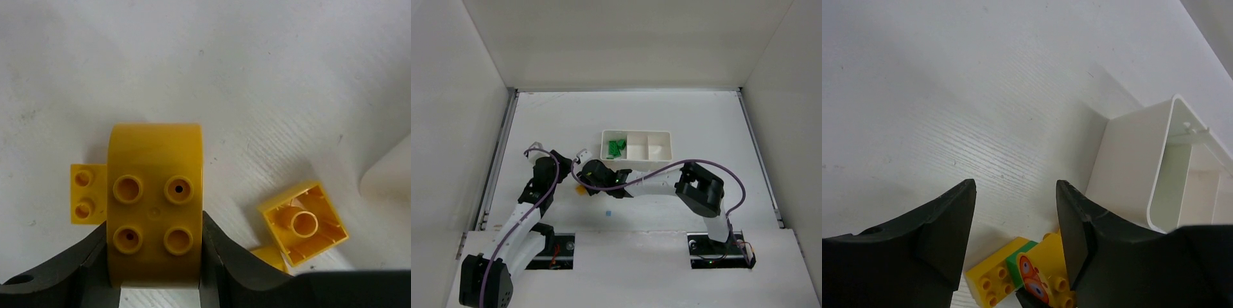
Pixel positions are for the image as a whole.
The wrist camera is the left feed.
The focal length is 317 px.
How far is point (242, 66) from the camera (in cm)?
17.3
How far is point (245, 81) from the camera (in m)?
0.173
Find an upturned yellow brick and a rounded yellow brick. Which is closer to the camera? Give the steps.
Upturned yellow brick: at (304, 223), depth ≈ 15.5 cm
Rounded yellow brick: at (154, 184), depth ≈ 10.8 cm
Depths: 10.8 < 15.5
Closer: rounded yellow brick
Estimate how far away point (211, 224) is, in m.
0.124
